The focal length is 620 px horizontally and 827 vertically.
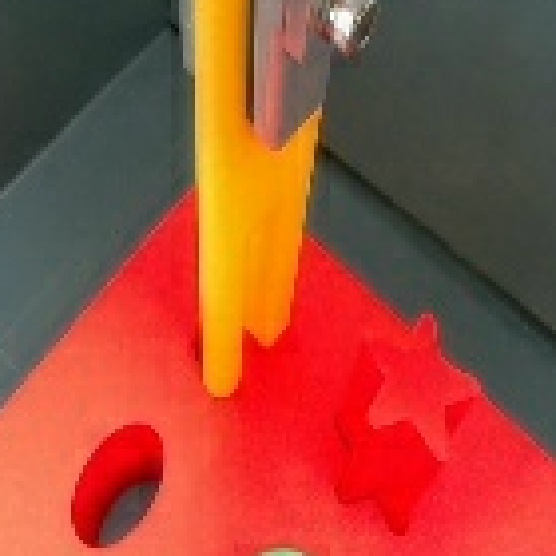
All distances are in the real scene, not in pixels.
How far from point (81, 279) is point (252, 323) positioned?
4.69 inches

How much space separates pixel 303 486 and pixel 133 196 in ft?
0.53

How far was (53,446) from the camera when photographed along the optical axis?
0.23m

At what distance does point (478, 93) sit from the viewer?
309 millimetres

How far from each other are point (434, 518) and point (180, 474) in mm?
89

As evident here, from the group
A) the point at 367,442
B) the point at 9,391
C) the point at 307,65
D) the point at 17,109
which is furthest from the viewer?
the point at 17,109

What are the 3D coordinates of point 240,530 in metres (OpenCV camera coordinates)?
(-0.013, 0.065, 0.220)

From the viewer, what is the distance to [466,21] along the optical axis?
0.31 meters

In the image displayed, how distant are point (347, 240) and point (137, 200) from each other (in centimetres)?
11.3

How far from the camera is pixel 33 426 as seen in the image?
0.23 meters

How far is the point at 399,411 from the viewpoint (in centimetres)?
18.6

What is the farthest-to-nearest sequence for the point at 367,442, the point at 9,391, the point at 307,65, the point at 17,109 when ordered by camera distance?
the point at 17,109, the point at 9,391, the point at 367,442, the point at 307,65

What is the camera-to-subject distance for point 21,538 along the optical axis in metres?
0.21

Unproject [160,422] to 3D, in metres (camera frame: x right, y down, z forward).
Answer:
(-0.044, 0.040, 0.232)

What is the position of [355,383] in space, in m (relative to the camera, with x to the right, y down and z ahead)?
(0.024, 0.025, 0.205)

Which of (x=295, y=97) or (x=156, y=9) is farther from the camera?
(x=156, y=9)

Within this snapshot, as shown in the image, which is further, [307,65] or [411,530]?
[411,530]

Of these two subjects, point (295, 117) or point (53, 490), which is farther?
point (53, 490)

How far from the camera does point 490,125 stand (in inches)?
12.15

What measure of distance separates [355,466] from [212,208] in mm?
86

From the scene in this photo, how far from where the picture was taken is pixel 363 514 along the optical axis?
0.739 ft

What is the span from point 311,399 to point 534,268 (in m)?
0.14

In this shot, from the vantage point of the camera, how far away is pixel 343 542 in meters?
0.22
